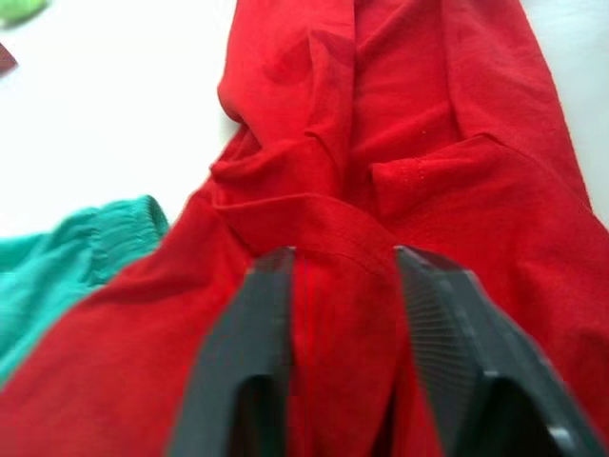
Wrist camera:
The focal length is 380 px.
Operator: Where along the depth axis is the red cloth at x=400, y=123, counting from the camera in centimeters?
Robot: 18.4 cm
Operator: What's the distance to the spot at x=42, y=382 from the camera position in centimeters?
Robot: 10.8 cm
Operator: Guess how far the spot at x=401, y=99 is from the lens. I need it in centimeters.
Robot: 19.7 cm
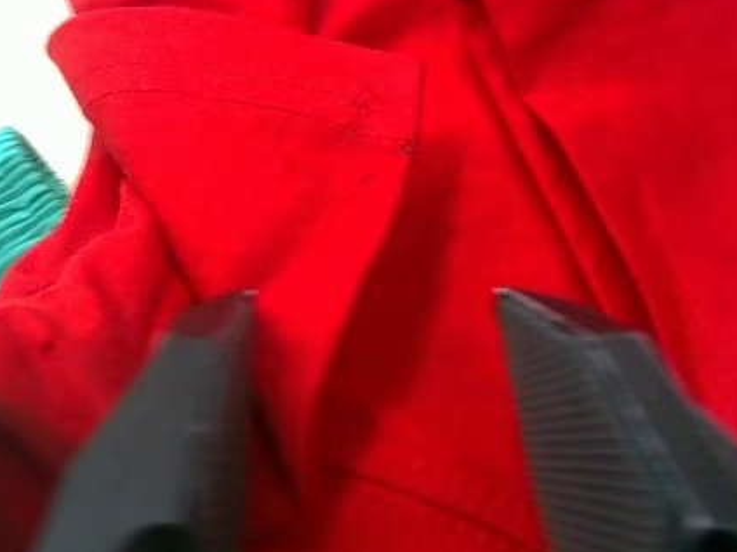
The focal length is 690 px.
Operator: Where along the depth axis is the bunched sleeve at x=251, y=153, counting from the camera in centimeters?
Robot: 10.6 cm
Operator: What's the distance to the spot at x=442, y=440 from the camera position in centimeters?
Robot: 9.9 cm
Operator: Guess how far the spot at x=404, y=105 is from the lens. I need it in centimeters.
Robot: 11.3 cm
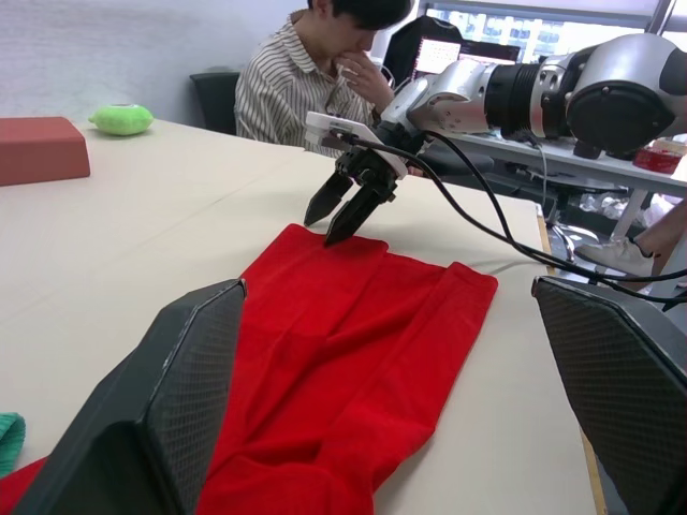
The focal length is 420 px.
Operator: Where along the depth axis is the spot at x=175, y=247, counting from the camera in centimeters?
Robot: 41.7 cm
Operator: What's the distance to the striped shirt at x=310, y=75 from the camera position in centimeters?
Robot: 94.6 cm
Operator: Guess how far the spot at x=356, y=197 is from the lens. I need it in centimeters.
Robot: 43.1 cm
